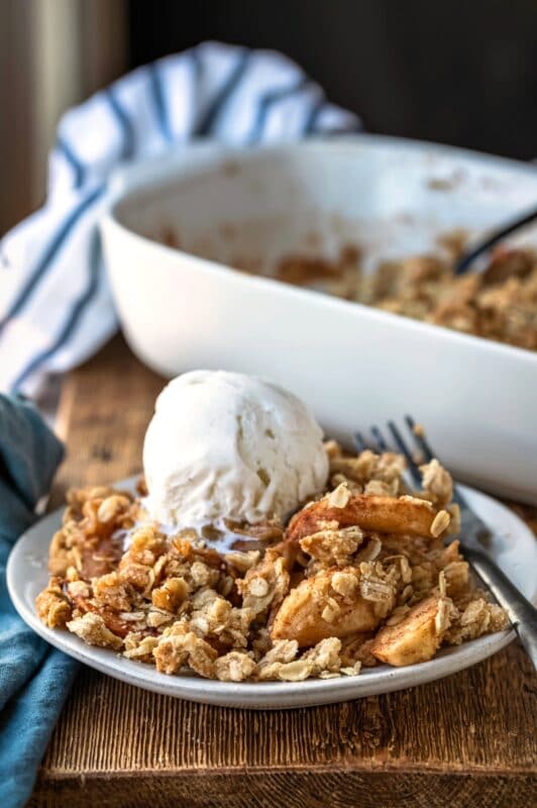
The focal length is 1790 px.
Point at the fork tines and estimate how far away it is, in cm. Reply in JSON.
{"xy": [400, 444], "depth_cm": 63.8}
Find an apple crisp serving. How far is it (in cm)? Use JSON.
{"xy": [275, 579], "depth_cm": 53.5}
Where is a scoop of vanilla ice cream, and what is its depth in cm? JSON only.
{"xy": [230, 449], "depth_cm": 56.0}
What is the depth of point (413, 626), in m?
0.52
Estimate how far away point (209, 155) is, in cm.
84.1
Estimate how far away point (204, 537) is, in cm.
56.2
